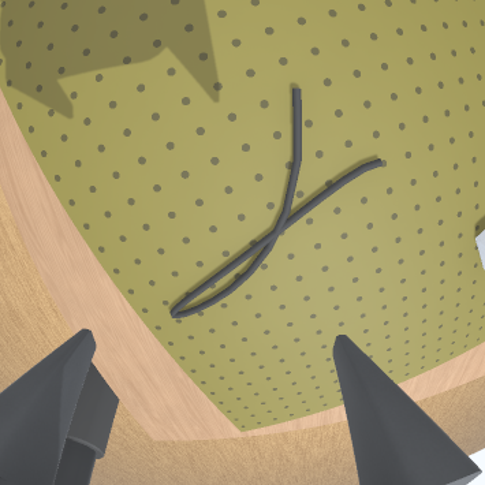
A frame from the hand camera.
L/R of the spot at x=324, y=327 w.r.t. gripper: right
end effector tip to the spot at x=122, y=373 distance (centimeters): 26.0
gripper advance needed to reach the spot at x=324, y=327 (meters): 0.134
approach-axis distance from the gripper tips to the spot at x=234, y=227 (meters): 0.129
